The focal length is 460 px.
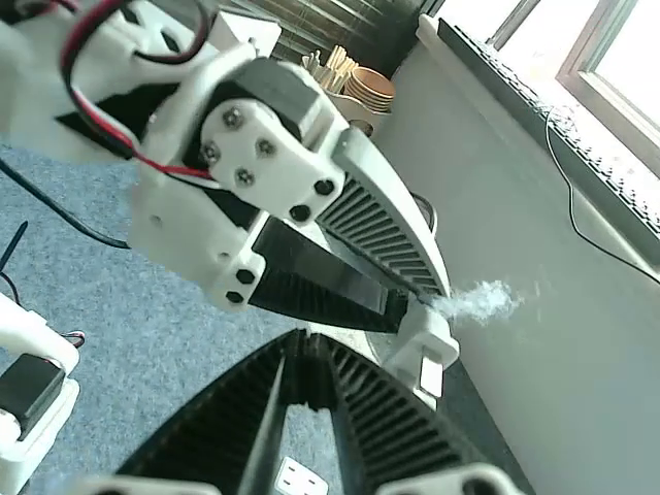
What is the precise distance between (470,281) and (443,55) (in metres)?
0.335

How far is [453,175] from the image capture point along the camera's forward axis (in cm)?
65.7

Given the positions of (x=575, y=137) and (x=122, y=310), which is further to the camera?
(x=575, y=137)

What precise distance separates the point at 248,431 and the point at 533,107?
0.571 m

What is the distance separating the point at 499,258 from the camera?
23.18 inches

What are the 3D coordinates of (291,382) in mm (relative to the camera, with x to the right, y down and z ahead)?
(-13, 34, 118)

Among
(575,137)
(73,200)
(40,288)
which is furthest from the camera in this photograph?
(575,137)

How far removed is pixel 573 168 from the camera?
511 mm

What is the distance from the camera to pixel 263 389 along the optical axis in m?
0.104

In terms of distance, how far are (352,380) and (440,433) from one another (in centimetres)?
2.5

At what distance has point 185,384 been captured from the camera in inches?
15.90

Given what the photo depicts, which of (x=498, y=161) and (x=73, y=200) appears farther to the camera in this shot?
(x=498, y=161)

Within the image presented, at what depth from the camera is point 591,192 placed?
49.5cm

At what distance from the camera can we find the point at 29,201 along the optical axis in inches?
17.19

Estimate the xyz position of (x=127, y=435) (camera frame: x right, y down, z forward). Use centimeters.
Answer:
(-16.4, 14.4, 35.8)

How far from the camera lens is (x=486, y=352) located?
594 mm

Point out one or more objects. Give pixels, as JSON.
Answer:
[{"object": "plug", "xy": [425, 350]}]

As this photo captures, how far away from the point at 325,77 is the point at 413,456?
587mm
